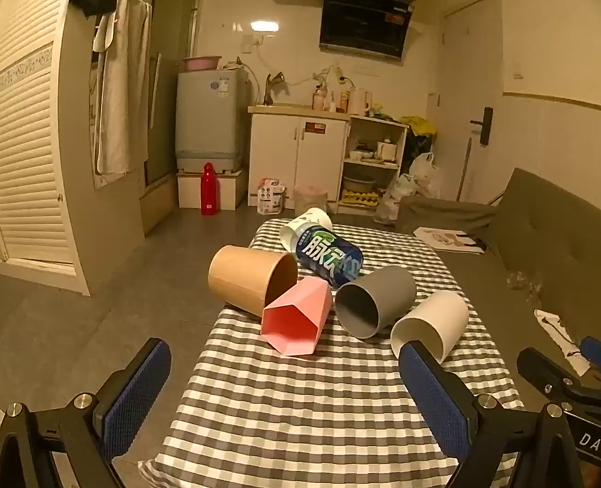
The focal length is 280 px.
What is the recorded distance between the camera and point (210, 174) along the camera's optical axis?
1883 millimetres

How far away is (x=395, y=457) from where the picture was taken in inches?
7.24

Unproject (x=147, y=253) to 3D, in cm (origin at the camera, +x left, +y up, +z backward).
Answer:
(85.5, -4.5, -140.7)

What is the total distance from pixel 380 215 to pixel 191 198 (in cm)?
146.6

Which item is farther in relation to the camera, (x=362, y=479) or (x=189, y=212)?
(x=189, y=212)

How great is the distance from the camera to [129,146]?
1.161 metres

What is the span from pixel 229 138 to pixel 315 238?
1704 mm

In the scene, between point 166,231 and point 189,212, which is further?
point 189,212

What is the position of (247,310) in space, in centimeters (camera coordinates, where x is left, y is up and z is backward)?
(6.3, -7.8, -32.4)

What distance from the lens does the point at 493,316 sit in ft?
2.326

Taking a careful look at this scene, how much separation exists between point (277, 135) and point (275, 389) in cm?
197.8

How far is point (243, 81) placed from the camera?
6.181ft

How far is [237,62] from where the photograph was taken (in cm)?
202.2

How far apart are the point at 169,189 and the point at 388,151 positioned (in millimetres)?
1746

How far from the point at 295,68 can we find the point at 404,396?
2.490 m

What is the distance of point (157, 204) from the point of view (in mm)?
1747

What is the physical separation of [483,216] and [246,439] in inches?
58.48

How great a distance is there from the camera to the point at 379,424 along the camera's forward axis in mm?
219

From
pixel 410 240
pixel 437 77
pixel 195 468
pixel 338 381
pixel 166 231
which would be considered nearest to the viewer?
pixel 195 468

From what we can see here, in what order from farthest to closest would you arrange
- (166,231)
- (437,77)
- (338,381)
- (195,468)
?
(437,77)
(166,231)
(338,381)
(195,468)

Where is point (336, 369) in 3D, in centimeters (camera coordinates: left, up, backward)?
(-4.0, -13.5, -28.2)

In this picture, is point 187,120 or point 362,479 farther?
point 187,120

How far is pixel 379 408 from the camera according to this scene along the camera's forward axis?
23.6cm
